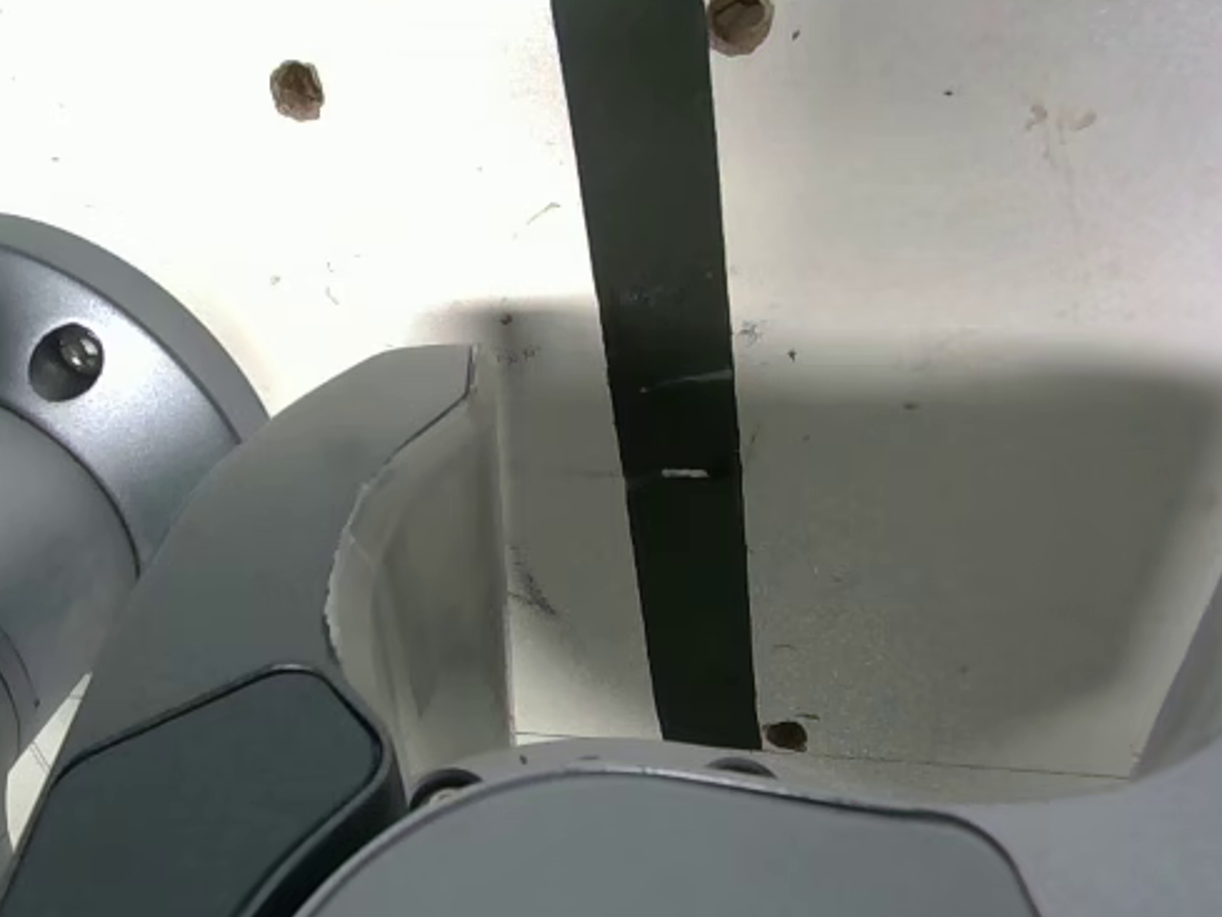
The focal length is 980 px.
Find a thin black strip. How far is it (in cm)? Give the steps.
Position in the image: (670, 346)
Edges: (606, 354), (731, 344)
Size in the image = √((731 - 606)² + (354 - 344)²) = 125 px
Physical size ≈ 1.9 cm
Distance from the camera = focal length × physical size / size in the image = 980 × 1.9 / 125 = 14.9 cm
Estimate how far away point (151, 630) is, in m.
0.080
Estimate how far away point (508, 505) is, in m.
0.179
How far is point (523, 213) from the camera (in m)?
0.148
